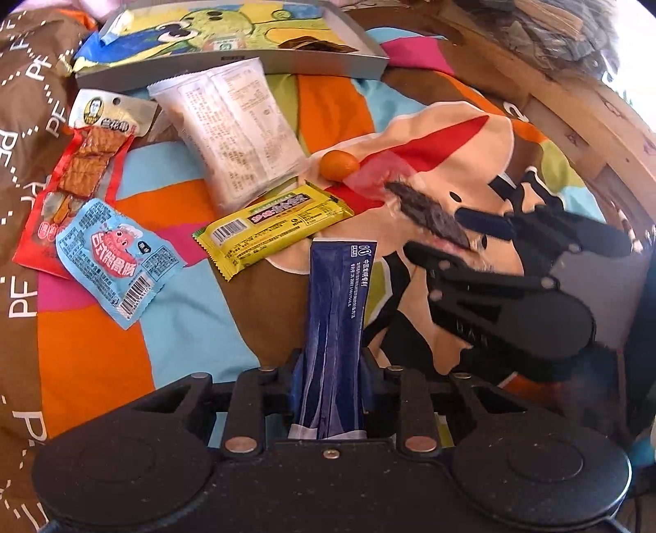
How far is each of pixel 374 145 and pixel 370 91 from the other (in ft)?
0.27

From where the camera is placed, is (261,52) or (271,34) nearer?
(261,52)

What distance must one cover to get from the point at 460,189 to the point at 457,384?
0.23 m

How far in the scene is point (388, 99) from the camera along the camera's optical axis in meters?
0.32

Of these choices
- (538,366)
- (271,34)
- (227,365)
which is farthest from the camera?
(271,34)

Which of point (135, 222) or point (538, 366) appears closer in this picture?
point (538, 366)

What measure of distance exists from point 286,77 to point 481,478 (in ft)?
1.15

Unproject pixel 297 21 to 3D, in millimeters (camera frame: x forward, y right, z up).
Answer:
(346, -53, 406)

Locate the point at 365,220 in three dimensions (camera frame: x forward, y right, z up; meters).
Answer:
(0.249, 0.028, 0.052)

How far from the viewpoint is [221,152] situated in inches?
8.14

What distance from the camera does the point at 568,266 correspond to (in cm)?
13.1

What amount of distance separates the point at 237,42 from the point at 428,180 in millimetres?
248

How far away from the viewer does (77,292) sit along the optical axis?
152 mm

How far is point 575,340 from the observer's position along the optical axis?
100 mm

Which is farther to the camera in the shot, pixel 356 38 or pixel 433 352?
pixel 356 38

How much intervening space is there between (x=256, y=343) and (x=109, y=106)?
23.8 centimetres

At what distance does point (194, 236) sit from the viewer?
207 mm

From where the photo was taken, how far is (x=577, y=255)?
0.441 feet

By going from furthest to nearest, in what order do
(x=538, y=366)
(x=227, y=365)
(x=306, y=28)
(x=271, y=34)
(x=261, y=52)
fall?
(x=306, y=28) → (x=271, y=34) → (x=261, y=52) → (x=227, y=365) → (x=538, y=366)

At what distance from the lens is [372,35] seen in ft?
1.06

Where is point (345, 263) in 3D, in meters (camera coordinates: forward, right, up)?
(0.179, 0.008, 0.012)

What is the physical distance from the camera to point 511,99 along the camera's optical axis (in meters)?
0.37

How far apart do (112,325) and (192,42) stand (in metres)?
0.34
